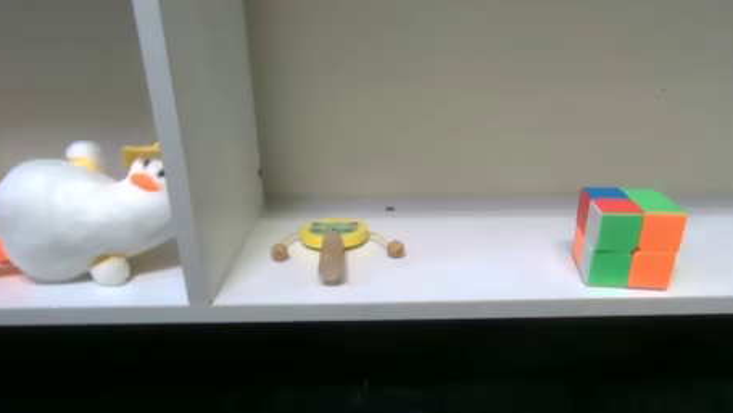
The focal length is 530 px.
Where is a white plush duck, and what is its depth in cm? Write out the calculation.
Position in the image: (65, 220)
Opposite edges: (39, 161), (41, 280)
Apparent size = √((41 - 39)² + (280 - 161)²) = 119 px
Real size ≈ 7.5 cm
Distance from the camera = focal length × real size / apparent size = 530 × 7.5 / 119 = 33.4 cm
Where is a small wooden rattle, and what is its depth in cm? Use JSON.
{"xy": [335, 242], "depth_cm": 37.6}
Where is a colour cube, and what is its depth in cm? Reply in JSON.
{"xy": [627, 236], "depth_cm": 32.2}
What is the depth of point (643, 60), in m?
0.45
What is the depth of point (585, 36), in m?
0.44
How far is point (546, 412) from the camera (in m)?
0.36
